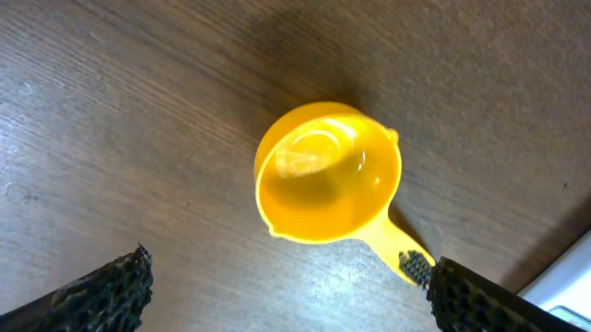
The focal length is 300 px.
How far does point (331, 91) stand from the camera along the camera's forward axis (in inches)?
5.72

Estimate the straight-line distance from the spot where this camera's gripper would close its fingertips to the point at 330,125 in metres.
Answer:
0.075

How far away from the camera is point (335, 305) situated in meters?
0.200

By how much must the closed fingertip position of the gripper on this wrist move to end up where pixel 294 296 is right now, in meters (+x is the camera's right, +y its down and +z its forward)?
(0.000, 0.050, 0.098)

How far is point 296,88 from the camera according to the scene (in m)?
0.143

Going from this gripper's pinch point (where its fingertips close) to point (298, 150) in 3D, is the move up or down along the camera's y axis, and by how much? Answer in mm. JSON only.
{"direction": "up", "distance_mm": 42}

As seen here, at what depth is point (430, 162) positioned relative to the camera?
16.6cm

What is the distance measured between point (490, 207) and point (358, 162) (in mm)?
98

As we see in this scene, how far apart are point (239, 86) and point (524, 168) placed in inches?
6.66

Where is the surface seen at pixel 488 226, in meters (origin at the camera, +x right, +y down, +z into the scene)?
(0.122, 0.038, 0.188)

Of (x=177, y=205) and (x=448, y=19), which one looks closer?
(x=448, y=19)

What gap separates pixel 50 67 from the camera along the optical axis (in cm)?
12.9

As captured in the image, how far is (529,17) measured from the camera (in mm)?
142

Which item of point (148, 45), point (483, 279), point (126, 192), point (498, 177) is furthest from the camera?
point (498, 177)

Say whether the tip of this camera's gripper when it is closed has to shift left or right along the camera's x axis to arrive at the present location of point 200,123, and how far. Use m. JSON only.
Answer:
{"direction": "left", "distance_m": 0.045}

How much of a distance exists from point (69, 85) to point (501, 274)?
27.7 centimetres

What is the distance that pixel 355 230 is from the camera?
142mm

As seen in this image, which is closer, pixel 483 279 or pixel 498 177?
pixel 483 279

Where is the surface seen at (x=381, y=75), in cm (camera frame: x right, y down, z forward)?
(4.2, -4.4, 14.5)

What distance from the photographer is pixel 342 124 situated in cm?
14.4

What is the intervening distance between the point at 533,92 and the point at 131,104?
0.203m

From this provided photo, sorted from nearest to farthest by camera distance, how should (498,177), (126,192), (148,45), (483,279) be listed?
(483,279)
(148,45)
(126,192)
(498,177)

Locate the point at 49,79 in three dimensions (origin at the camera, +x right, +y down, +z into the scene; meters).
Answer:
(-0.109, -0.038, 0.130)

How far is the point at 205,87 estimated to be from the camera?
13.9cm

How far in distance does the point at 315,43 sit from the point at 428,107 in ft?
0.219

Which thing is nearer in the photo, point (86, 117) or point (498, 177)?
point (86, 117)

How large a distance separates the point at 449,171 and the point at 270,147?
0.363 ft
